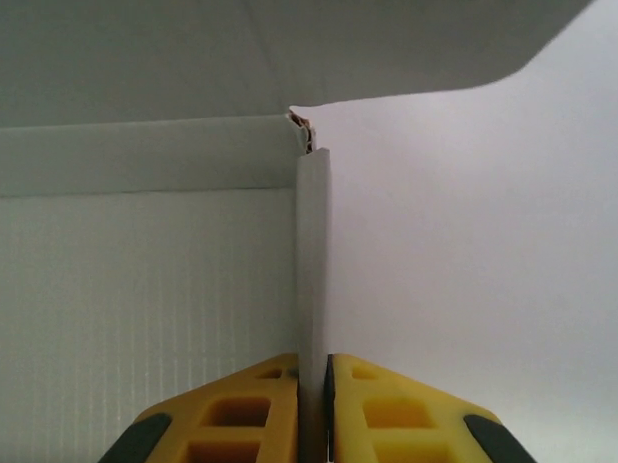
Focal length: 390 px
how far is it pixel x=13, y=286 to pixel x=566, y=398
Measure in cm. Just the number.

18.5

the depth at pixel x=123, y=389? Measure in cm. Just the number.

11.8

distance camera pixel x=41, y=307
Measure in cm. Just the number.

12.1

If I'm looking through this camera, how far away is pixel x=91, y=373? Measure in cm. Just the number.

11.9

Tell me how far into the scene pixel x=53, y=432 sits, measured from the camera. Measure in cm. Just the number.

11.9

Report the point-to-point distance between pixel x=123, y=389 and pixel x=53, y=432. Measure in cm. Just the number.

2.6

